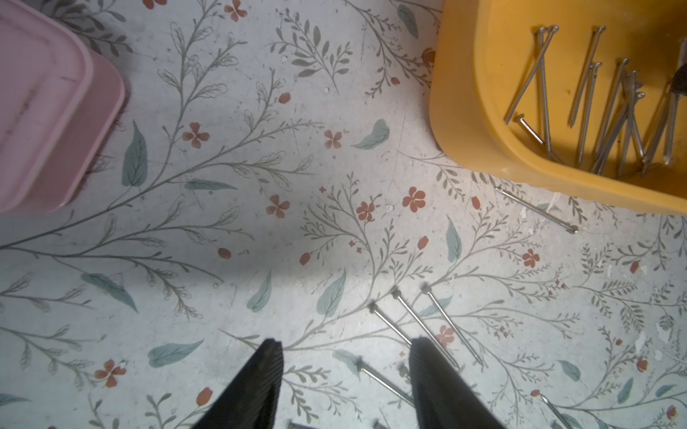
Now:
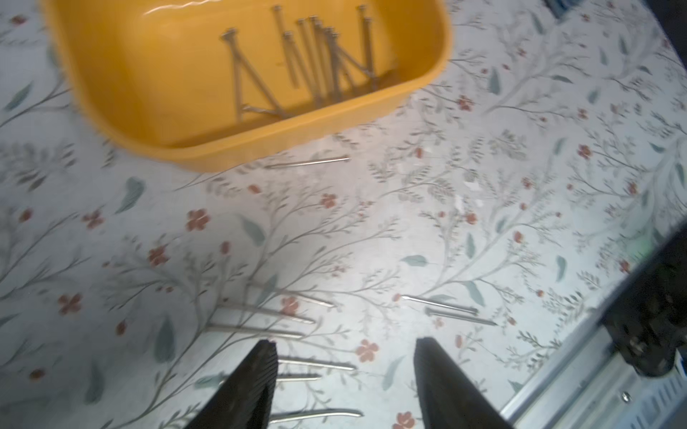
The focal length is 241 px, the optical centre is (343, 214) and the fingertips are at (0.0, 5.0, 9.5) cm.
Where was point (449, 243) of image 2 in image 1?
[609, 375]
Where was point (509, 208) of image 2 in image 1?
[680, 379]
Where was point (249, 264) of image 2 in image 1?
[434, 273]
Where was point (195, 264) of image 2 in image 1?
[392, 241]
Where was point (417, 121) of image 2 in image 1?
[652, 234]
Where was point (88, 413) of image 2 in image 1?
[245, 316]
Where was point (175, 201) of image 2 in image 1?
[406, 168]
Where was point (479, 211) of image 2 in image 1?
[653, 363]
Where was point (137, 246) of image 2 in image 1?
[354, 190]
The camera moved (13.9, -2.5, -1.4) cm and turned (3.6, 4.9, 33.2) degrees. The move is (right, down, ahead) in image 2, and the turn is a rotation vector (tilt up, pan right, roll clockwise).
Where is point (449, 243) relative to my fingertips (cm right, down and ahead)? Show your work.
In image 1: (609, 375)
Lens distortion: small
Corrected for the turn = (609, 375) rotated by (-3.6, -4.9, -33.2) degrees = (616, 223)
Disparity in x = 616 - 449 = 167 px
Pixels from centre = 616 - 343 = 273 px
Depth = (focal length * move right - pixels from centre * move ahead) / disparity = (241 * 13.9 - 273 * (-1.4)) / 167 = (3349.9 - (-382.2)) / 167 = 3732.1 / 167 = 22.3 cm
Right of the camera = (x - centre x) * depth / focal length = (449 - 343) * 22.3 / 241 = 9.8 cm
Down from the camera = (y - centre y) * depth / focal length = (243 - 214) * 22.3 / 241 = 2.7 cm
Offset = (right, down, depth) - fingertips = (9.8, 2.7, 22.3) - (0.0, 5.0, 9.5) = (9.8, -2.3, 12.8) cm
Would the fingertips close on that exact spot? no
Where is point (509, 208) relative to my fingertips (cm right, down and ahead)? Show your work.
In image 1: (680, 379)
Lens distortion: small
Corrected for the turn = (680, 379) rotated by (-3.6, -4.9, -33.2) degrees = (665, 191)
Disparity in x = 665 - 509 = 156 px
Pixels from centre = 665 - 343 = 322 px
Depth = (focal length * move right - pixels from centre * move ahead) / disparity = (241 * 13.9 - 322 * (-1.4)) / 156 = (3349.9 - (-450.8)) / 156 = 3800.7 / 156 = 24.4 cm
Right of the camera = (x - centre x) * depth / focal length = (509 - 343) * 24.4 / 241 = 16.8 cm
Down from the camera = (y - centre y) * depth / focal length = (208 - 214) * 24.4 / 241 = -0.6 cm
Offset = (right, down, depth) - fingertips = (16.8, -0.6, 24.4) - (0.0, 5.0, 9.5) = (16.8, -5.6, 14.9) cm
Would the fingertips close on that exact spot? no
